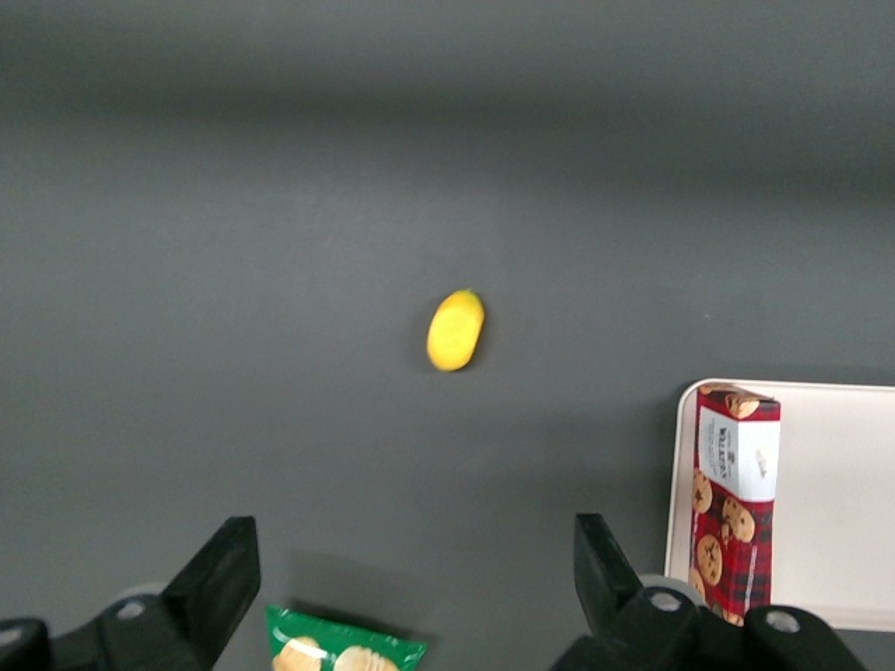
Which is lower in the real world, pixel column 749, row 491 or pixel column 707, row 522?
Pixel column 707, row 522
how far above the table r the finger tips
16.2 in
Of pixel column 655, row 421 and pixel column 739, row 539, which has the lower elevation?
Pixel column 655, row 421
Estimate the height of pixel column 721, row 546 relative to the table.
3.0 in
